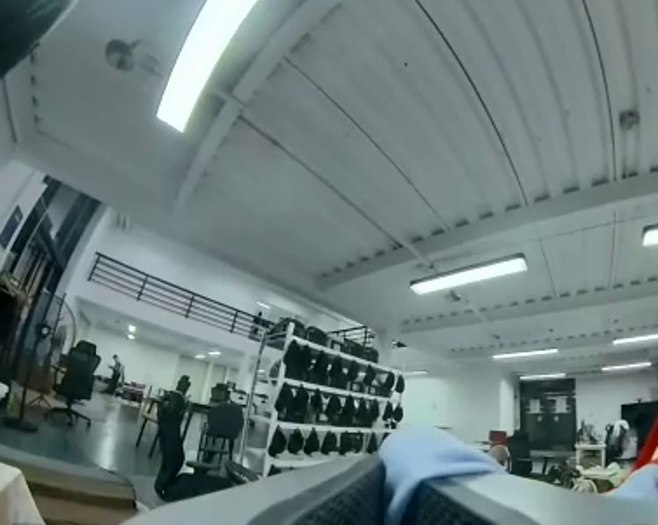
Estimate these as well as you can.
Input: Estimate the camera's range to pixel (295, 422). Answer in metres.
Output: 2.334 metres
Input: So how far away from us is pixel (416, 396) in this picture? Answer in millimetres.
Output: 4806 millimetres
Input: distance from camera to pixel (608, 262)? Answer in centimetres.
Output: 194.6 centimetres
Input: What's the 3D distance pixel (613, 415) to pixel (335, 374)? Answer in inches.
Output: 228.2 inches
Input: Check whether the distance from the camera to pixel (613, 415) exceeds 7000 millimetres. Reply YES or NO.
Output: NO
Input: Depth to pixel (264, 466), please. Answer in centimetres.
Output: 193.7 centimetres
